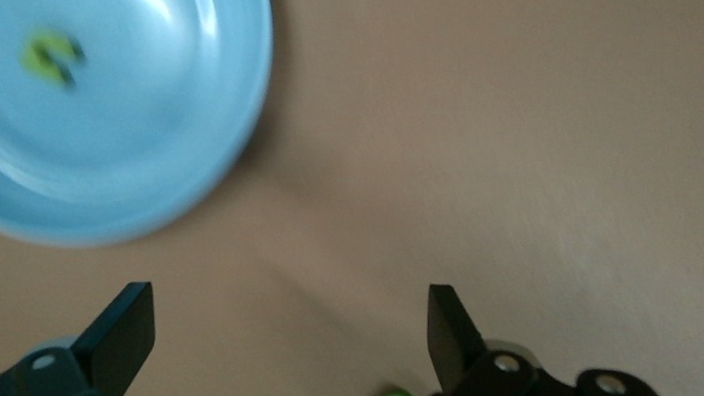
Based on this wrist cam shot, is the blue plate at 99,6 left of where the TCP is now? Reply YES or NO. YES
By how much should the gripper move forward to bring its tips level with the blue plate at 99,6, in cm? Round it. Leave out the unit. 8
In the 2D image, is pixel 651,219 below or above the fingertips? above
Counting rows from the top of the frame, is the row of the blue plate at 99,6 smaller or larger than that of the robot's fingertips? smaller
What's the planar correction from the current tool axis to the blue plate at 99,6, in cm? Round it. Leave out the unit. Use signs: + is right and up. [-10, 12]
